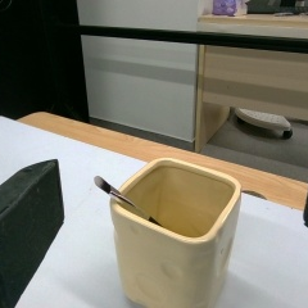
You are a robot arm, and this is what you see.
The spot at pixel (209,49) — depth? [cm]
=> Its depth is about 134.4 centimeters.
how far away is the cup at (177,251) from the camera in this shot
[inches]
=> It's 6.8 inches away.
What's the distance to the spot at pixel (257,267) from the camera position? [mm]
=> Approximately 271 millimeters.
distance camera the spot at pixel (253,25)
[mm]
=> Estimated at 1131 millimeters.
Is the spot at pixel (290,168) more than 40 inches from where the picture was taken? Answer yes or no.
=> Yes.
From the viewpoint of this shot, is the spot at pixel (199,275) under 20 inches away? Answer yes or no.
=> Yes.
